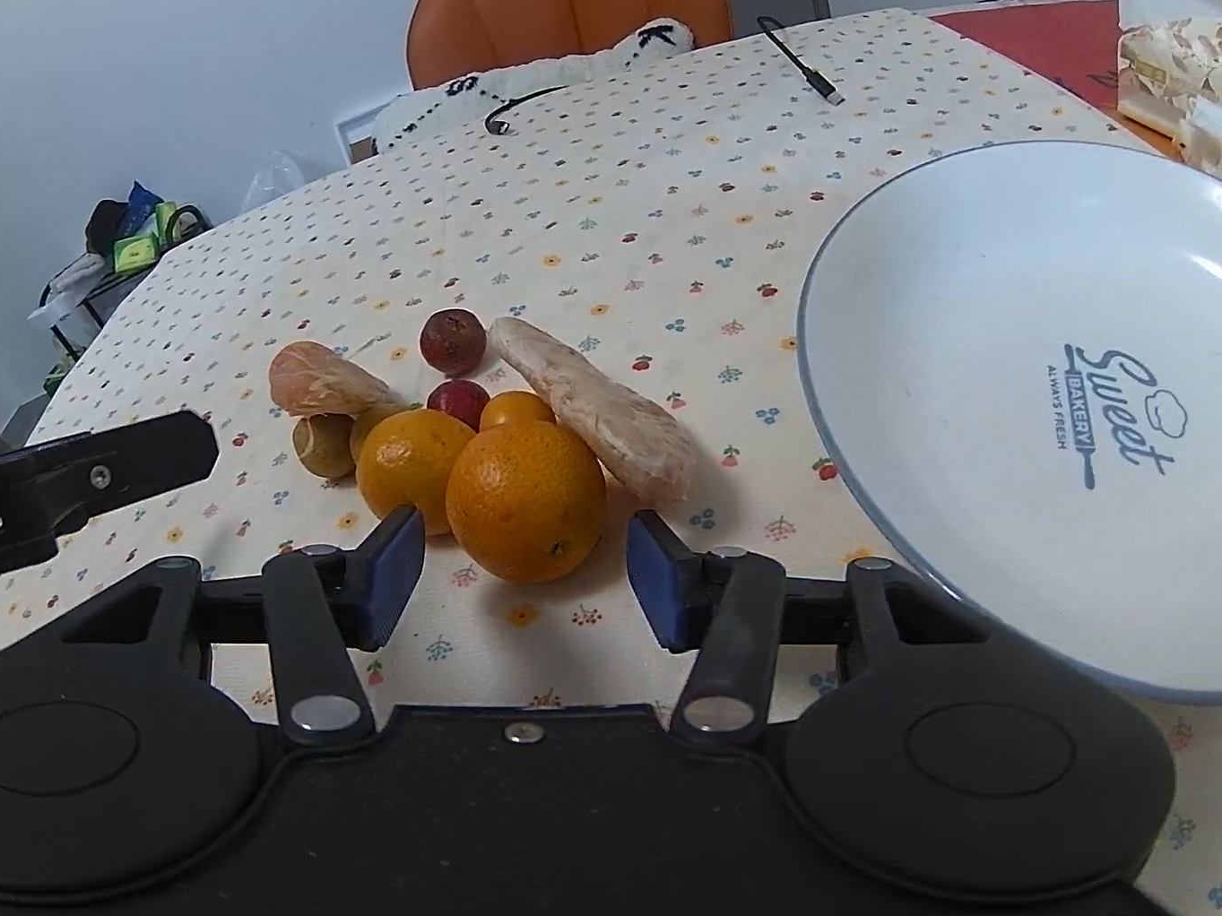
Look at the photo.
Edge to edge, how wide is the orange at pixel (527, 488), in centimeters? 3.9 cm
Camera-to-white plate at pixel (1009, 322) range, in centimeters? 17.2 cm
